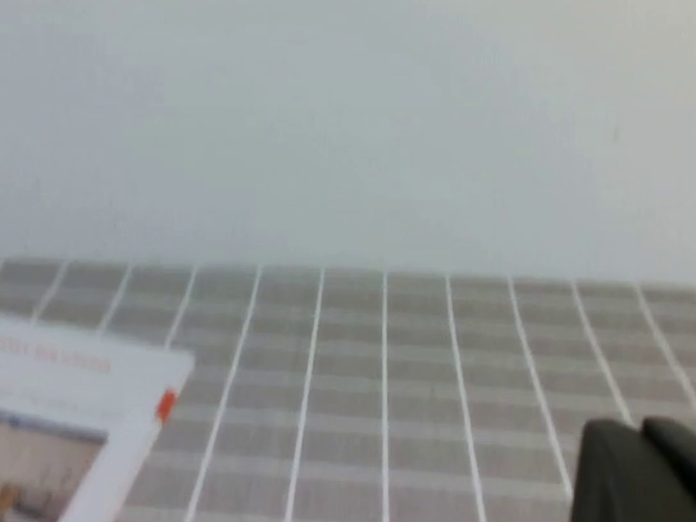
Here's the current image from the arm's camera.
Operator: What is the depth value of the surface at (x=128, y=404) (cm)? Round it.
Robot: 44 cm or so.
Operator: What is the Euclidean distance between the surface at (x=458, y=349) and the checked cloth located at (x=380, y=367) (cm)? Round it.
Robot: Around 6 cm.
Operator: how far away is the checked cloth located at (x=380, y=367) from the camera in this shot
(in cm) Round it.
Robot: That's 50 cm.
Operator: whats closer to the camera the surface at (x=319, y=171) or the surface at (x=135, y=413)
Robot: Pretty sure it's the surface at (x=135, y=413).
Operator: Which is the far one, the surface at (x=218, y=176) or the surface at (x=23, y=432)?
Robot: The surface at (x=218, y=176) is farther.
